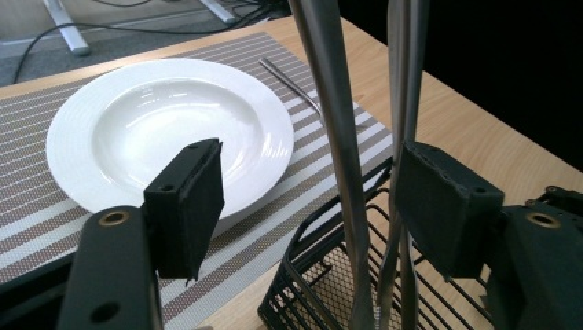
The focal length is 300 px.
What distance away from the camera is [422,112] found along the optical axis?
0.416 meters

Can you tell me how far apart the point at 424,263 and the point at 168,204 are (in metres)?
0.272

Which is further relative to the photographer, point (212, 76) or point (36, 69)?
point (36, 69)

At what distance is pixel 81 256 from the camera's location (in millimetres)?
58

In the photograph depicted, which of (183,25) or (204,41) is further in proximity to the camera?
(183,25)

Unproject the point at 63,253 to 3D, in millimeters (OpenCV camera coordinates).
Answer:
(-170, 67, 222)

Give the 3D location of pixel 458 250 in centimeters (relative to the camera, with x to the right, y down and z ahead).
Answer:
(4.3, 2.2, 7.6)

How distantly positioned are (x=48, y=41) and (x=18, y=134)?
56.31 inches

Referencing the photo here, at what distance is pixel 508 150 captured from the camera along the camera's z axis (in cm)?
39.7

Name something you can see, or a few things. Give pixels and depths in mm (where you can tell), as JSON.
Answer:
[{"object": "striped placemat", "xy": [35, 206], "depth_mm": 240}, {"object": "fork", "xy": [290, 84], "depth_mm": 394}, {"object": "white deep plate", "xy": [68, 124], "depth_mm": 256}, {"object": "handles", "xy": [337, 124]}, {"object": "basket", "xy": [323, 274], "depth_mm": 241}]

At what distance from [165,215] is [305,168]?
0.809 feet

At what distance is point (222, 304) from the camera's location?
0.219 m

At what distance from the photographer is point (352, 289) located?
24.4cm

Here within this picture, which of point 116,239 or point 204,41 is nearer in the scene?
point 116,239

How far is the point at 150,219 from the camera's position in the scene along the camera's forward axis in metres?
0.073

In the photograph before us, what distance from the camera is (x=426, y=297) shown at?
0.849 feet

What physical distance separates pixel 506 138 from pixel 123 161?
48.0 cm

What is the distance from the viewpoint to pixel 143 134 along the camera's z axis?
295mm
